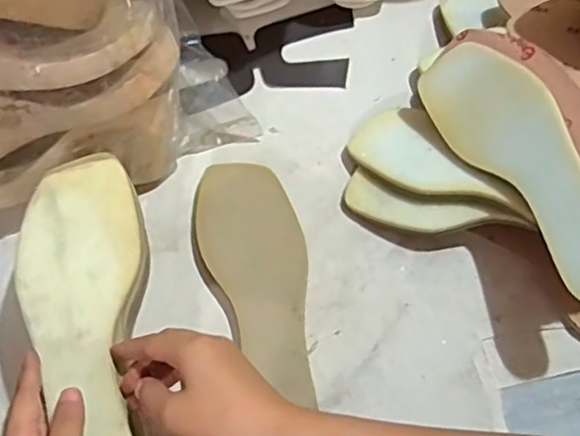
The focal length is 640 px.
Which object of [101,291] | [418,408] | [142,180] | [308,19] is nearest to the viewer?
[101,291]

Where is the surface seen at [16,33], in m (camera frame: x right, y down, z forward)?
(-0.183, -0.124, 0.438)

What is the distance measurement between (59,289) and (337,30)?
0.367 m

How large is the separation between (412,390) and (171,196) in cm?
26.7

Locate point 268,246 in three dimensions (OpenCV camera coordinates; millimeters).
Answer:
(-17, 24, 533)

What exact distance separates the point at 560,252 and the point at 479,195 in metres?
0.084

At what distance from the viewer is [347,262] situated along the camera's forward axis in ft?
1.825

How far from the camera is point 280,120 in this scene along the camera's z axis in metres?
0.604

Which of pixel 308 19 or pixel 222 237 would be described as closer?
pixel 222 237

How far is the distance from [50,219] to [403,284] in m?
0.287

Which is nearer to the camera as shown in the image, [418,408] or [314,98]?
[418,408]

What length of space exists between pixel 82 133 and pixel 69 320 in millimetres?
159

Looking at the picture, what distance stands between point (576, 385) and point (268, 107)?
0.362m

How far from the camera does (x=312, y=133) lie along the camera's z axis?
23.71 inches

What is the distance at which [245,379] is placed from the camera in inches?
14.83

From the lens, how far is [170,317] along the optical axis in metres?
0.546

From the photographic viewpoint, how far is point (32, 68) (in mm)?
452

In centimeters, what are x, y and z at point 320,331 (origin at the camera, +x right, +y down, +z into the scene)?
(2.6, 9.5, 53.5)

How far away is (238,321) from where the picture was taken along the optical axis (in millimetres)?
528

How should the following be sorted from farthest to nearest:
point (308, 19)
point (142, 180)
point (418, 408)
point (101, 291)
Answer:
1. point (308, 19)
2. point (142, 180)
3. point (418, 408)
4. point (101, 291)

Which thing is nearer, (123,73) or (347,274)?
(123,73)

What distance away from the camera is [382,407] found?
51.4cm

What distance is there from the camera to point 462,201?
20.72 inches
